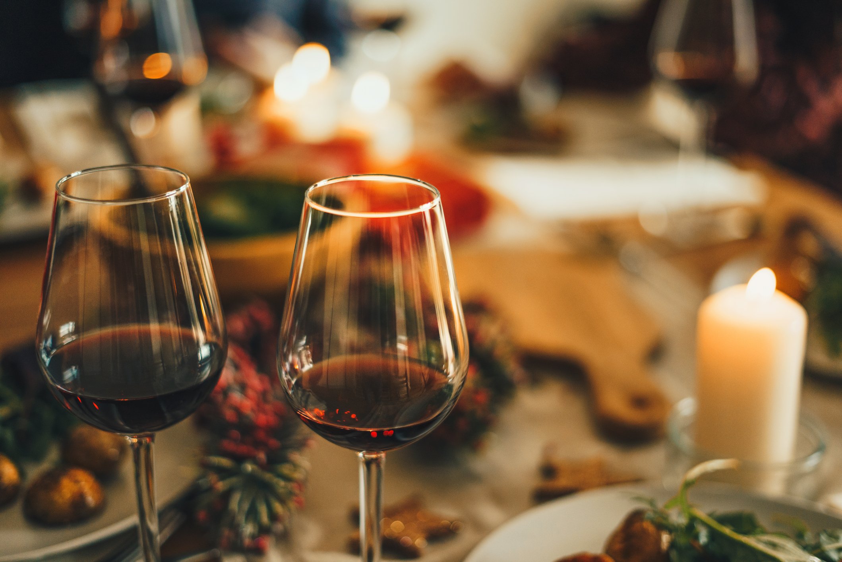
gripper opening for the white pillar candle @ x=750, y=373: 2.5 inches
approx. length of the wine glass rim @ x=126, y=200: 2.5 inches
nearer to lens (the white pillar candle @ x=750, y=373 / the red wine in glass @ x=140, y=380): the red wine in glass
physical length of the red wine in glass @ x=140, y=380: 3.3 inches
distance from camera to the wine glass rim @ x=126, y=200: 20.4 inches
